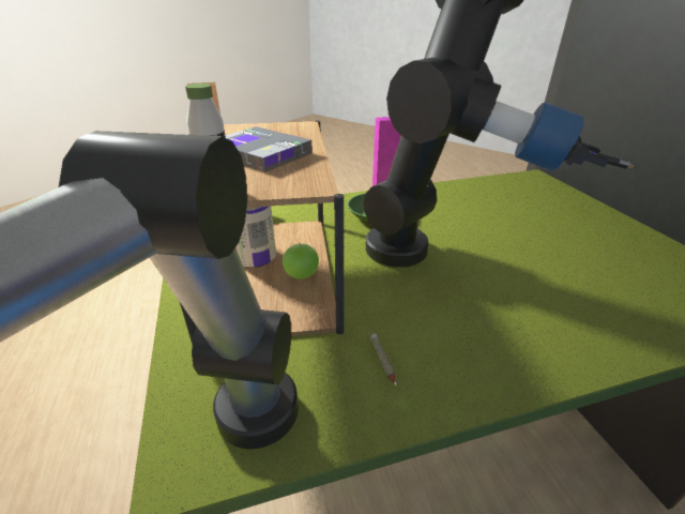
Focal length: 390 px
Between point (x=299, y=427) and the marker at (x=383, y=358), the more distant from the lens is the marker at (x=383, y=358).
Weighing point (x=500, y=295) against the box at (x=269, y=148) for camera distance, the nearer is the box at (x=269, y=148).
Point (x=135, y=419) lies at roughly 49.8 in from the camera.
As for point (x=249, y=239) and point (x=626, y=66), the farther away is point (x=626, y=66).
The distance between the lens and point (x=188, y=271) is 11.8 in.
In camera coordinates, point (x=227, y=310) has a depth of 13.9 in.
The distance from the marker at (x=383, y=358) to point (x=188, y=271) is 15.0 in.
